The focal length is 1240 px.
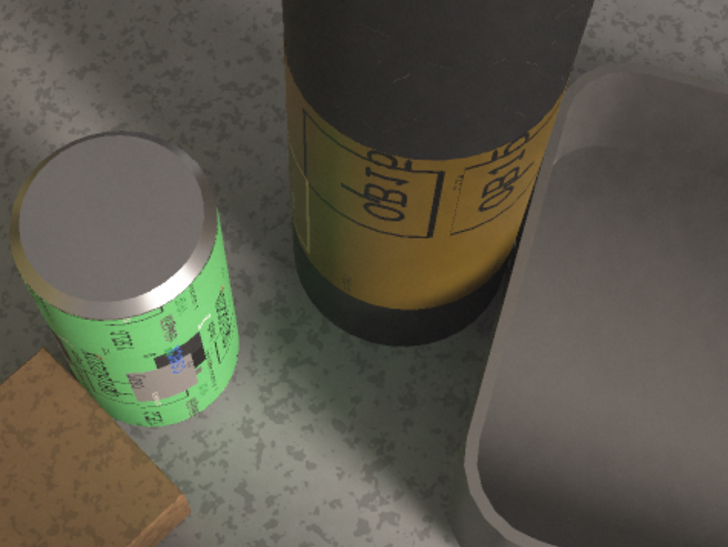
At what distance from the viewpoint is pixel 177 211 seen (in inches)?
15.21

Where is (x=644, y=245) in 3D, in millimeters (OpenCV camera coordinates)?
(115, -12, 519)

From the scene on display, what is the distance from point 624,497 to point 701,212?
0.13 m

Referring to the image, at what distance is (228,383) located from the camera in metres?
0.49

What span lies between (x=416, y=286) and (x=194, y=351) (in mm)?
82

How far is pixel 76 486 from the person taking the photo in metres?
0.45

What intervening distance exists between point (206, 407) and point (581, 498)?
0.478 ft

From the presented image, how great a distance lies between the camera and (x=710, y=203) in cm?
52.7

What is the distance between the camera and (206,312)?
411mm

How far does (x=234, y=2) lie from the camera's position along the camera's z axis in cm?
56.5

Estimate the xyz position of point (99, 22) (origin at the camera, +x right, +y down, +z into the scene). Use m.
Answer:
(-0.121, -0.115, 0.558)

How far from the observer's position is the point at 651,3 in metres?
0.57

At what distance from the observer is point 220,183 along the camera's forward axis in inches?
20.76

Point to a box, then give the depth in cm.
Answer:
(36, 503), 44.3 cm

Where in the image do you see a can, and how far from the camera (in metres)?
(129,274), 0.377 metres

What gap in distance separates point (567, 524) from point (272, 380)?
12.4 centimetres
